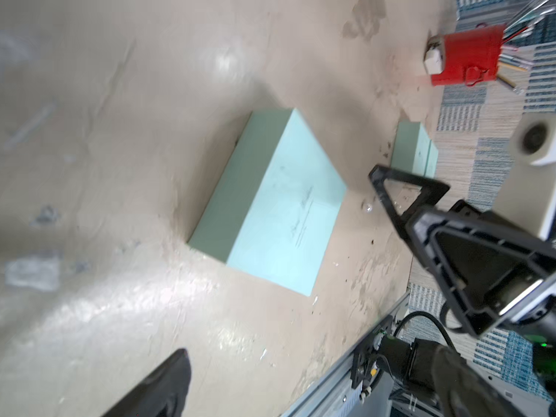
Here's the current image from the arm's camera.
The lateral move that lines the hand up with the box at (278, 208) is 0.021 m to the left.
Counting only the direction the gripper points, the box at (278, 208) is ahead of the jaw tips by 0.069 m.
